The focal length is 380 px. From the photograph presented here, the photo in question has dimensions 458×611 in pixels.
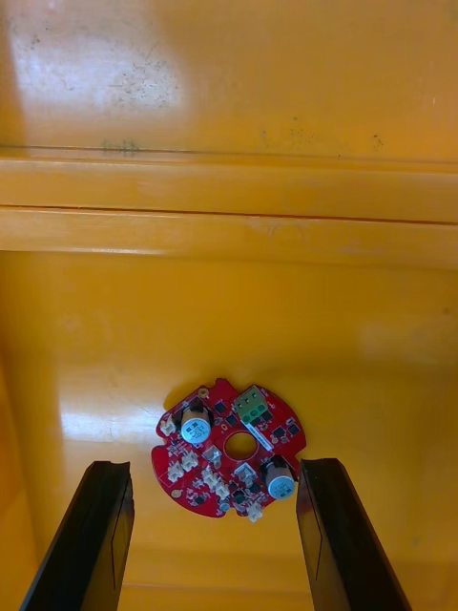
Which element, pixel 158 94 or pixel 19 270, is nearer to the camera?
pixel 158 94

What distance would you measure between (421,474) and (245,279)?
0.568 feet

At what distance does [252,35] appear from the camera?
0.525 ft

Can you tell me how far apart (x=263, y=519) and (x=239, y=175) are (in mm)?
235

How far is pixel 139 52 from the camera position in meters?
0.164

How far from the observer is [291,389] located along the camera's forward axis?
21.8 centimetres

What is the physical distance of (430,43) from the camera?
0.519ft

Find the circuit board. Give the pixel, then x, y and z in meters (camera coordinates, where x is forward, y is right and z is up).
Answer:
(232, 447), at (0.226, 0.008, -0.091)

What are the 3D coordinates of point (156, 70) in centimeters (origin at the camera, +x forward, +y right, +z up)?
(16.6, -2.9, 10.1)

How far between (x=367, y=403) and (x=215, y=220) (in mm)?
158

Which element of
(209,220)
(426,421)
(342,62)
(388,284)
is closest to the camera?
(209,220)

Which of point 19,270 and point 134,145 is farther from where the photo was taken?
point 19,270

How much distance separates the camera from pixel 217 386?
0.213 m

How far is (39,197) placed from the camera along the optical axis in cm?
12.3

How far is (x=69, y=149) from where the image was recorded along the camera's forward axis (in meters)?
0.179

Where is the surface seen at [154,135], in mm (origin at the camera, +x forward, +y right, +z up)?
(175, -31, 76)

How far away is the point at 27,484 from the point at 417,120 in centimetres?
31.3

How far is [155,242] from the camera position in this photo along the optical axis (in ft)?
0.415
